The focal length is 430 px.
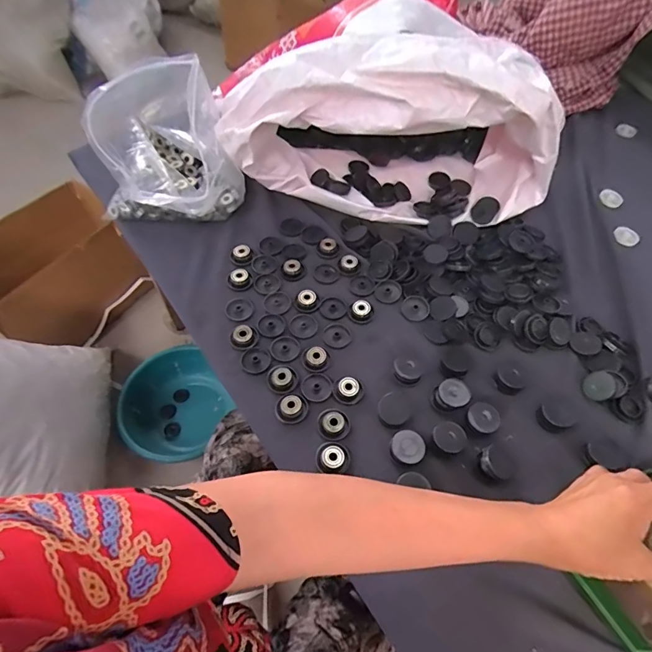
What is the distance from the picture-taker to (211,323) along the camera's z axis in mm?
524

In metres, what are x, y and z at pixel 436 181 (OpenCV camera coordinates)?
(0.177, -0.230, 0.678)

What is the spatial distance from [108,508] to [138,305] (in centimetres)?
93.7

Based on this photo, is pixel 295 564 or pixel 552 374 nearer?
pixel 295 564

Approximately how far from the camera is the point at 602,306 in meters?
0.556

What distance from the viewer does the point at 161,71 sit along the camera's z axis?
51.9 cm

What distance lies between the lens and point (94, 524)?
23.0 cm

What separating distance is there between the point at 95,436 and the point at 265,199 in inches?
22.36

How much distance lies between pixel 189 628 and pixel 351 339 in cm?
31.8

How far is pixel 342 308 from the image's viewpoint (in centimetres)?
53.3

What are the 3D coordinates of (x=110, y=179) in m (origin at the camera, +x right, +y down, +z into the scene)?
(-0.366, -0.249, 0.722)

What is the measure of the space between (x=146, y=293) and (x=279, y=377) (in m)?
0.768

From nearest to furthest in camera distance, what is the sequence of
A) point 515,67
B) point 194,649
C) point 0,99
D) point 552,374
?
point 194,649, point 552,374, point 515,67, point 0,99

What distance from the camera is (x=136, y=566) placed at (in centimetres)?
22.8

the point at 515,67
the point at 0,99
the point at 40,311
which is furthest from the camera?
the point at 0,99

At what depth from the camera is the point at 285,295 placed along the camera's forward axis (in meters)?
0.541

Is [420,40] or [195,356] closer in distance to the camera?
[420,40]

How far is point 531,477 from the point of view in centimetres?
42.1

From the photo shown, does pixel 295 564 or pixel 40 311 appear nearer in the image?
pixel 295 564

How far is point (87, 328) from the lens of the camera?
3.382 feet

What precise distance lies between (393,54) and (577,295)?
0.385 metres

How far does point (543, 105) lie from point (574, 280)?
22.7 centimetres

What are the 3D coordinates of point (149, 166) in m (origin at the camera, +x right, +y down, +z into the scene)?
(-0.241, -0.219, 0.582)
